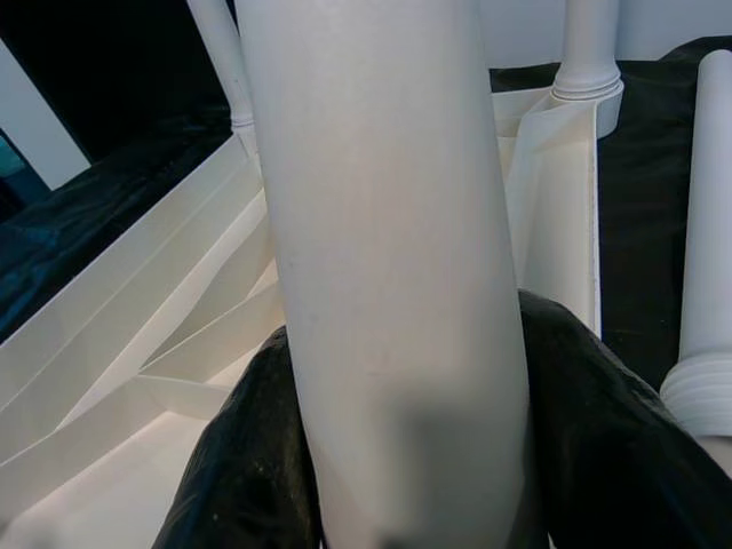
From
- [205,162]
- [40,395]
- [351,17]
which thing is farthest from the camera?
[205,162]

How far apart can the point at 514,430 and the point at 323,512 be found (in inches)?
1.14

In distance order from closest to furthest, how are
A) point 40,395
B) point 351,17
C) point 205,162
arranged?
1. point 351,17
2. point 40,395
3. point 205,162

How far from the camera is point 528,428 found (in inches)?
2.54

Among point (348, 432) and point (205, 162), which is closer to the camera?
point (348, 432)

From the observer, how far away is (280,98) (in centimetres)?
6.1

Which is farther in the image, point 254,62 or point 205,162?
point 205,162

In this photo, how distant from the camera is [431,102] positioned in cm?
5.8

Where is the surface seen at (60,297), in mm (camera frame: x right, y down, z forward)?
(-185, 17, 278)

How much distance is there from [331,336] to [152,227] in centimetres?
32.8

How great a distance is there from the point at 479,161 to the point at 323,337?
0.031 metres

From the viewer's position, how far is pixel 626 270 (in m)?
0.275

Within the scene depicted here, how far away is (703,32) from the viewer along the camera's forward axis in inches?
16.49

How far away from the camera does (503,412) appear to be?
0.062 metres

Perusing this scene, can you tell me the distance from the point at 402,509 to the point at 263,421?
2.1 cm

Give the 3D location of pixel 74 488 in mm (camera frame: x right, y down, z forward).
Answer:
(-133, 100, 210)

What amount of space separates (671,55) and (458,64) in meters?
0.496

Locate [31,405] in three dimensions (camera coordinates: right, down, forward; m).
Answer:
(-0.175, 0.071, 0.241)

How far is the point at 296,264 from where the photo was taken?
0.062m

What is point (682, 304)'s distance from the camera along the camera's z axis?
238 mm

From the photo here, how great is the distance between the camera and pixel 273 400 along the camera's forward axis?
0.211 feet

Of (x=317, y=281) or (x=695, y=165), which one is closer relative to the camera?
(x=317, y=281)
